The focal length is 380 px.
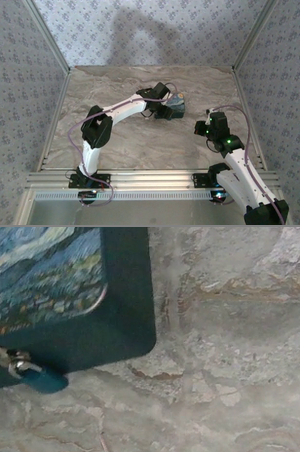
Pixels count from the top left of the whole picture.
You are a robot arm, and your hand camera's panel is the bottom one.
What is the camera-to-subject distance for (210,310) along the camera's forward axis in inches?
9.97

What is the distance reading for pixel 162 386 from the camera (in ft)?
0.81

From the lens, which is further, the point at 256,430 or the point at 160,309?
the point at 160,309

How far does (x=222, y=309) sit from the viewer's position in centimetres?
25.0

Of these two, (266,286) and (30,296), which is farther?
(266,286)

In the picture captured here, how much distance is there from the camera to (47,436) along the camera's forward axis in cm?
26.7

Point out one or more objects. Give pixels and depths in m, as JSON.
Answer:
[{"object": "painted box", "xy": [12, 259], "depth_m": 0.232}]

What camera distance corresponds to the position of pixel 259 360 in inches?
8.99

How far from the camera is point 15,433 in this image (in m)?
0.28

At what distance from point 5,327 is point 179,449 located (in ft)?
0.41

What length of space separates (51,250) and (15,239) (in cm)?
3.3

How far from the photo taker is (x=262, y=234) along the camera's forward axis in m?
0.26

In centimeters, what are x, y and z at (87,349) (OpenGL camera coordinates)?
(-3.9, -0.6, -23.9)

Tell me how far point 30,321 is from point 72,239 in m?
0.05

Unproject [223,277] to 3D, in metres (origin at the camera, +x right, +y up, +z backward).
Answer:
(0.048, 0.040, -0.258)

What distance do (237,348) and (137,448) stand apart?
0.294 ft

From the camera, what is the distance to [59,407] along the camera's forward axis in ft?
0.89

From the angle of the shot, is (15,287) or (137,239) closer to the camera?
(15,287)
